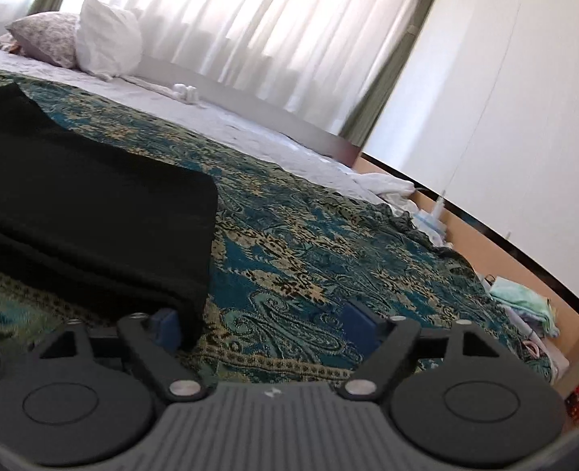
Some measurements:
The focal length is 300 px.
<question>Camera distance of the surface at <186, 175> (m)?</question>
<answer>Estimated at 0.307 metres.</answer>
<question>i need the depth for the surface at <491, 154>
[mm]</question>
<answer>Estimated at 911 millimetres.</answer>
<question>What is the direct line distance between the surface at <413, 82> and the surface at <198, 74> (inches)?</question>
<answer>About 48.5 inches.</answer>
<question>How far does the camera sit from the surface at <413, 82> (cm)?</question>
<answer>The surface at <413, 82> sits about 144.4 centimetres away.</answer>
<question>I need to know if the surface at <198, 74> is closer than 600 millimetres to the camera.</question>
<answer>no</answer>
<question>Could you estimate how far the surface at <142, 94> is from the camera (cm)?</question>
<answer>The camera is 88.0 centimetres from the surface at <142, 94>.</answer>
